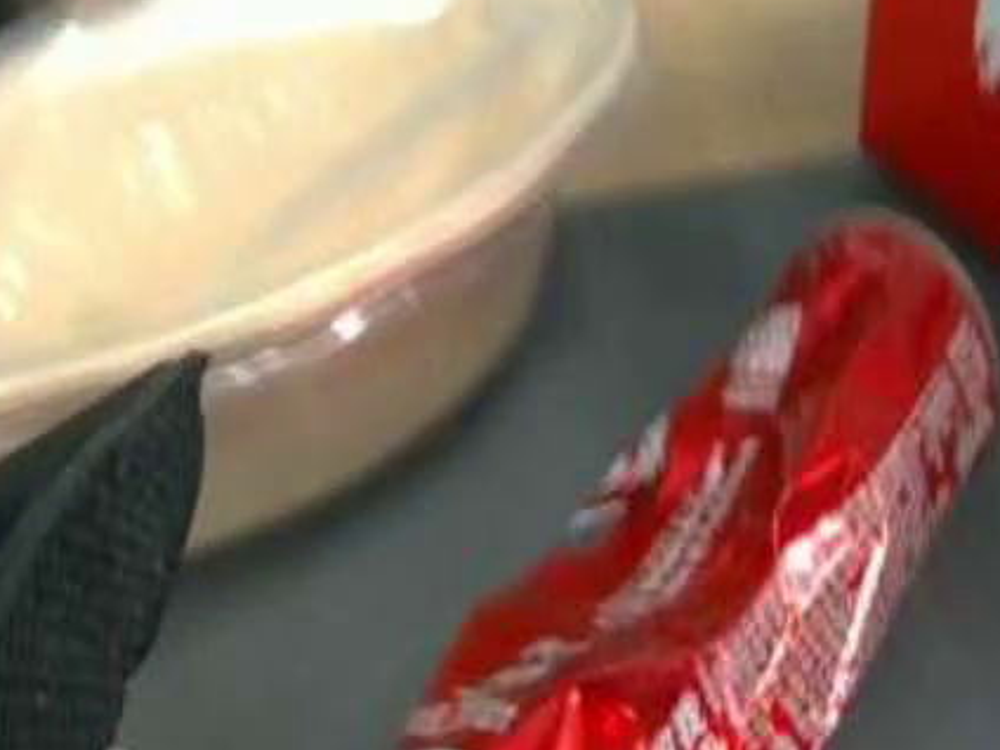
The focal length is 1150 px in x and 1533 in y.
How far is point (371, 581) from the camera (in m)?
0.27
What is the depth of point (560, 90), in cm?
28.2
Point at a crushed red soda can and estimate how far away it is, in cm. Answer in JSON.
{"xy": [626, 720], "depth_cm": 16.2}
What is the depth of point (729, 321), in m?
0.32
